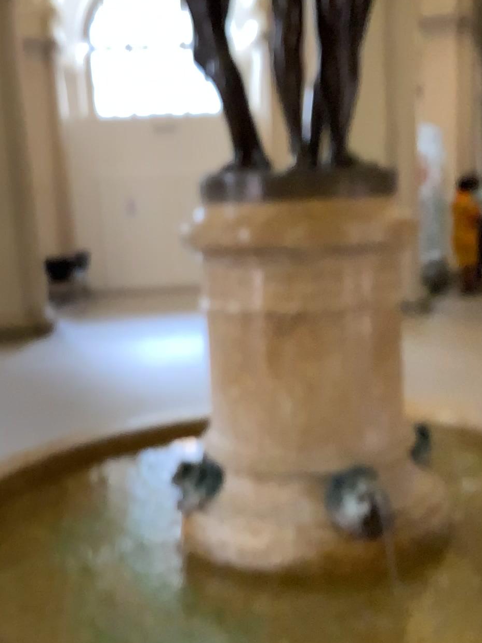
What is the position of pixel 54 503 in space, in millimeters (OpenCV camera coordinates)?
(-511, 498, 2321)

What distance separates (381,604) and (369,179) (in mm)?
870

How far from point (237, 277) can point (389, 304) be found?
0.33m

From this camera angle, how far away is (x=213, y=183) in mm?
1818

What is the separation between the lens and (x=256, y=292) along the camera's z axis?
174 centimetres

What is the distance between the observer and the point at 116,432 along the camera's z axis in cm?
274

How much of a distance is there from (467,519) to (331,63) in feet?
3.52

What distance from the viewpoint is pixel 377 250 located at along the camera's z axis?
174 centimetres

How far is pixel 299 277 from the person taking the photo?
171 cm

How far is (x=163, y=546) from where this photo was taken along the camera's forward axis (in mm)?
2030

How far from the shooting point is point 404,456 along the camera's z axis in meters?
1.98

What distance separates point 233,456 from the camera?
1.83 meters

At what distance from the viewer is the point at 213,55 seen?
1.87 metres

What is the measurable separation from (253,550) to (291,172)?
79 centimetres

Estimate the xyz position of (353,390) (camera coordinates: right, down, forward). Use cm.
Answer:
(24, 14, 177)

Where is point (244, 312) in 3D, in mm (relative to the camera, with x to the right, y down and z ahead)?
(9, -19, 1760)
